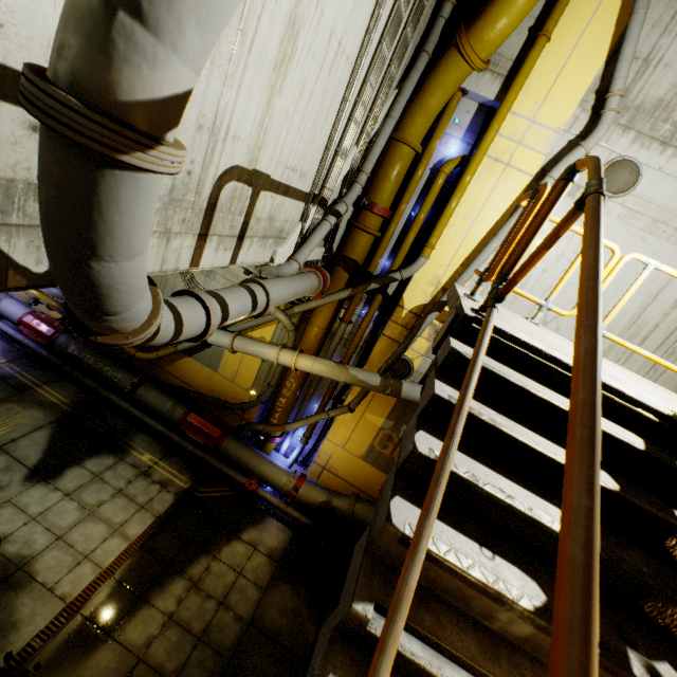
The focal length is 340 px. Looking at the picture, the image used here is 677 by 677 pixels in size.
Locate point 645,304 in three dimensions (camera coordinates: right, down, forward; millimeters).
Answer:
(7032, -787, 7746)

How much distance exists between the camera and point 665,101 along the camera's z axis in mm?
6793

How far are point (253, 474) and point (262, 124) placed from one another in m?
9.66

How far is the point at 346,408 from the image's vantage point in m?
10.1

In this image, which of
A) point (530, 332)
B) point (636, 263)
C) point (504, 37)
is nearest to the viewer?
point (530, 332)

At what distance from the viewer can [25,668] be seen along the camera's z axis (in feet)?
18.6

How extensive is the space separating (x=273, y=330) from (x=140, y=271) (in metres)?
8.54

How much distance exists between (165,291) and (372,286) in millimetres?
7113

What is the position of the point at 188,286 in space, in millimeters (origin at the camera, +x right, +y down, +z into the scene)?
(-4843, -1694, 10953)

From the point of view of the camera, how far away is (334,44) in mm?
4578

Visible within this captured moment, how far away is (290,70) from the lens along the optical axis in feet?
13.2

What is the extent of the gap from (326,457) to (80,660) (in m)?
6.93

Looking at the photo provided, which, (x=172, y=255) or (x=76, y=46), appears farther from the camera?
(x=172, y=255)

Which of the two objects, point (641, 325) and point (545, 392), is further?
point (641, 325)

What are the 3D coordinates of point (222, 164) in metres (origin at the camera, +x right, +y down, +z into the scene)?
(-1.29, -1.94, 3.78)

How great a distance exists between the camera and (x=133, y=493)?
889 cm

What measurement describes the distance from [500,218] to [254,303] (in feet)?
21.1

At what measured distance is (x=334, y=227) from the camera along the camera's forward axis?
26.7 ft

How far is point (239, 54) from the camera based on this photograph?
323 cm

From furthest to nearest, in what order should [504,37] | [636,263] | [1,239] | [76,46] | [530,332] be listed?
[636,263] > [504,37] > [530,332] > [1,239] > [76,46]

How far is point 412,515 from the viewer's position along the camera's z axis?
191 cm

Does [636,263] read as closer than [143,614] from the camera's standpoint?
No

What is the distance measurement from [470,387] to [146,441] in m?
11.0
